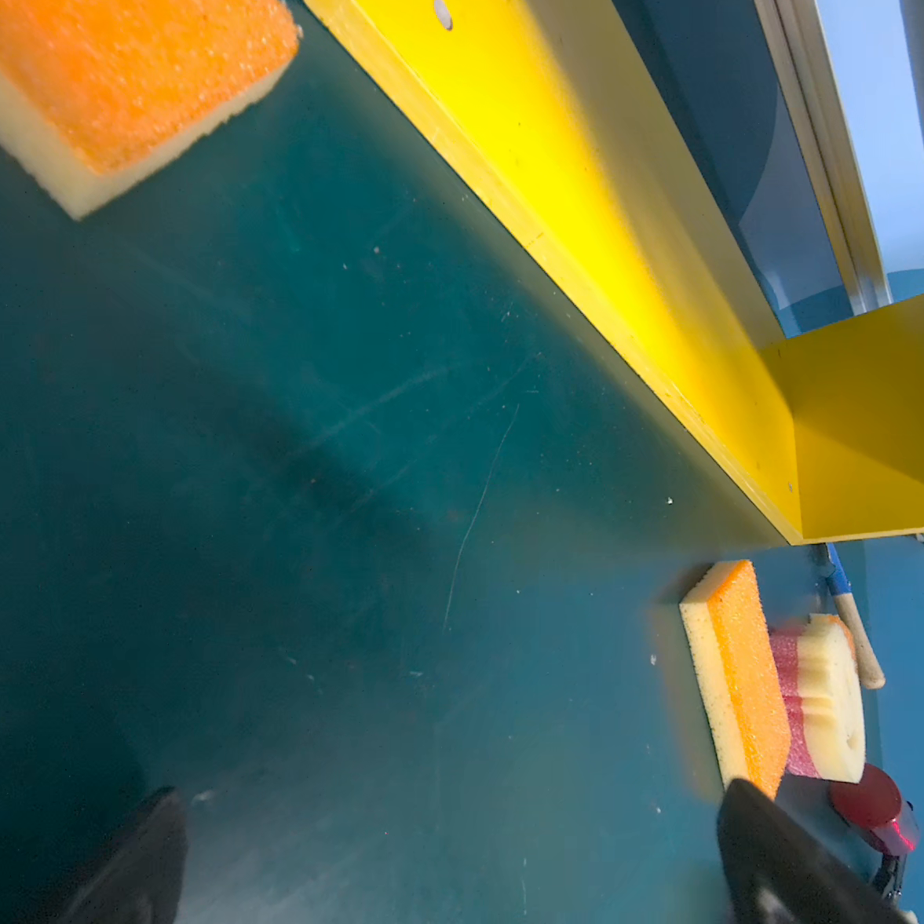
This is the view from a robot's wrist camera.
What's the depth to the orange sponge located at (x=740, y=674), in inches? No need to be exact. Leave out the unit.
11
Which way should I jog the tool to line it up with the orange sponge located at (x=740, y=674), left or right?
right
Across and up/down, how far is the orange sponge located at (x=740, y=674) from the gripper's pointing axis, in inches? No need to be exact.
right by 6, then down by 5
